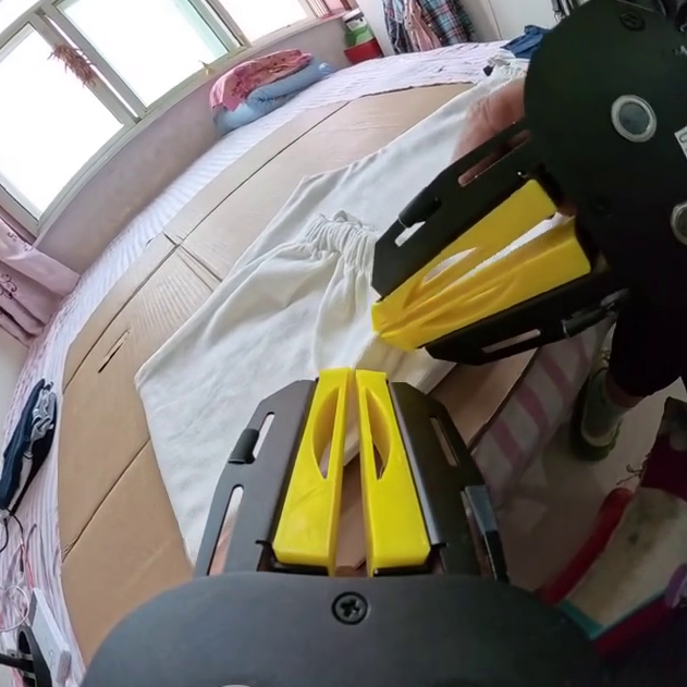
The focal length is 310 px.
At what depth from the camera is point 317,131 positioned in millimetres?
835

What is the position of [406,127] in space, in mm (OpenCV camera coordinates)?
(135, -468, 569)

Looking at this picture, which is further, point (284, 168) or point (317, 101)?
point (317, 101)

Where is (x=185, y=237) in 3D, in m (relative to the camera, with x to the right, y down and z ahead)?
(-0.458, -0.316, 0.805)

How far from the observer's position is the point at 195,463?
0.920 ft

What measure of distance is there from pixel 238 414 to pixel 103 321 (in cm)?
84.8

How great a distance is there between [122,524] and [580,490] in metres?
1.059

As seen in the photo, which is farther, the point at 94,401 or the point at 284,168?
the point at 284,168

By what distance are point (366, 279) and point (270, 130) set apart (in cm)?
141.8

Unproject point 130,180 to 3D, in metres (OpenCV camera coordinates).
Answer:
(-1.608, -1.281, 1.828)

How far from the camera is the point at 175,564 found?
24.2cm

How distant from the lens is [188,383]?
1.171 ft

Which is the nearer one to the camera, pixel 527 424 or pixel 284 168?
pixel 527 424

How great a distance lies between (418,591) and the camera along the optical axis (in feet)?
0.148

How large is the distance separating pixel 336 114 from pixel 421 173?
70.5cm

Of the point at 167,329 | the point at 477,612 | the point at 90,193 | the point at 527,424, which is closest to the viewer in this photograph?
the point at 477,612

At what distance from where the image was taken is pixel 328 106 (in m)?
1.030

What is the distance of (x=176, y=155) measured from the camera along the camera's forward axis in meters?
1.936

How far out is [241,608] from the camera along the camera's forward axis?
0.042 meters

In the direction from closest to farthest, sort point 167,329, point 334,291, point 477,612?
point 477,612
point 334,291
point 167,329

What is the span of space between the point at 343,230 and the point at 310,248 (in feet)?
0.173

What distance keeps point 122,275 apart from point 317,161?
860 mm

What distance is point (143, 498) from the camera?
0.316 meters
